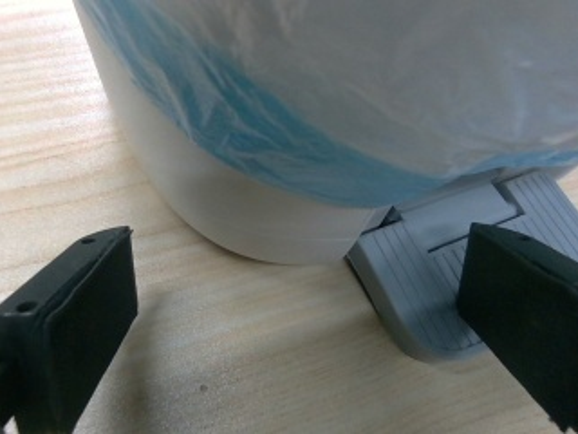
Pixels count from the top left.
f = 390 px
Question: Quick one: depth of the bin pedal at column 419, row 279? I need it in centimetres. Return JSON.
Answer: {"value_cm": 9.5}

Question: Of the point at column 548, row 339 and the point at column 315, row 402, which has the smaller depth? Return JSON.
Answer: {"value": "point at column 548, row 339"}

Question: What's the camera's distance to the point at column 224, row 31? I need it in centimetres. Return JSON.
Answer: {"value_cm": 4.7}

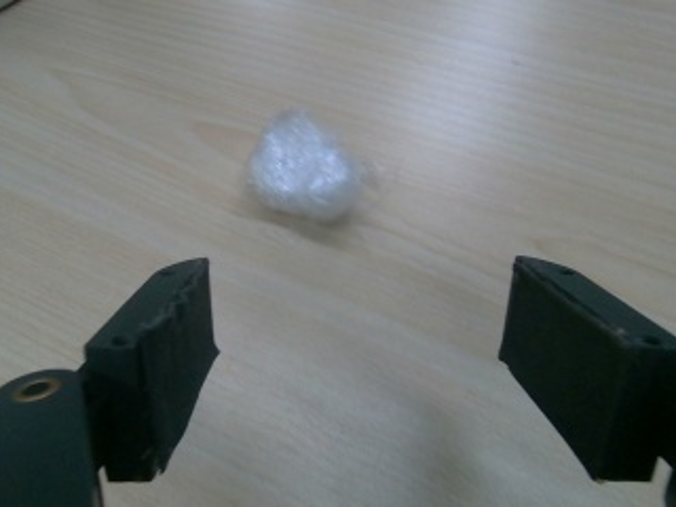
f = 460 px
Question: Quick one: depth of the wad at column 307, row 165? I need it in centimetres. Return JSON.
Answer: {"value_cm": 17.2}

Question: Of the point at column 649, row 408 and the point at column 448, row 423, which has the smaller depth? Return JSON.
Answer: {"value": "point at column 649, row 408"}

Question: What's the camera's distance to the point at column 24, row 254? I need it in centimetres. Return JSON.
Answer: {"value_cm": 15.4}

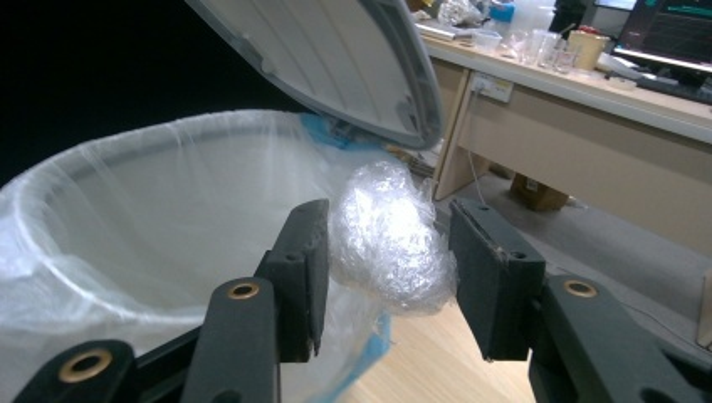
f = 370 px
Question: Quick one: depth of the ball at column 390, row 240? I need it in centimetres. Return JSON.
Answer: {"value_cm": 10.1}

Question: Of the lid at column 336, row 51 and the point at column 427, row 59, which has the smaller depth? Return JSON.
Answer: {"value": "point at column 427, row 59"}

Question: What's the camera's distance to the point at column 51, row 205? I need it in centimetres. Return JSON.
Answer: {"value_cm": 19.7}

